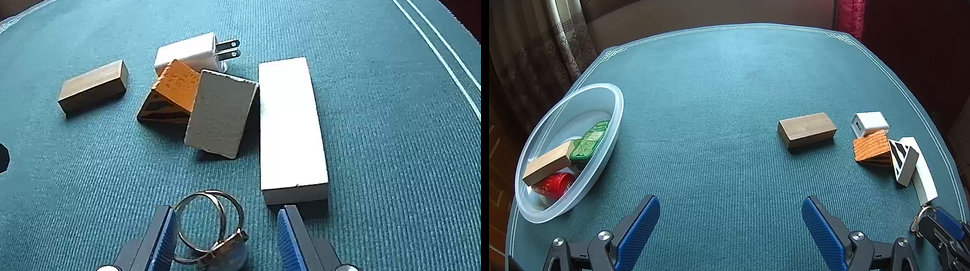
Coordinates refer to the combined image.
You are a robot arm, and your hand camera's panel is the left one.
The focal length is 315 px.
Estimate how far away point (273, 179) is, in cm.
13.6
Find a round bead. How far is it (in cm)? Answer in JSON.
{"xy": [224, 260], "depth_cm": 11.6}
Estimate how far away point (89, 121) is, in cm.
22.1
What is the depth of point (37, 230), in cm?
16.3
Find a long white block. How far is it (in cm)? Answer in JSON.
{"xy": [291, 125], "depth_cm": 15.3}
